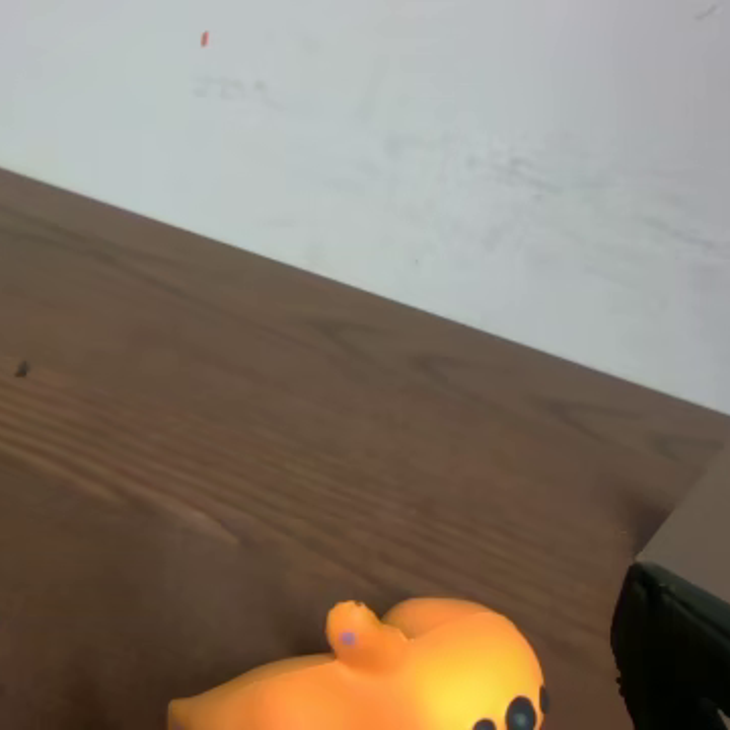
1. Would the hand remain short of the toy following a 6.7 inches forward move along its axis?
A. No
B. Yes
A
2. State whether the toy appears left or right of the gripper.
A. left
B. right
B
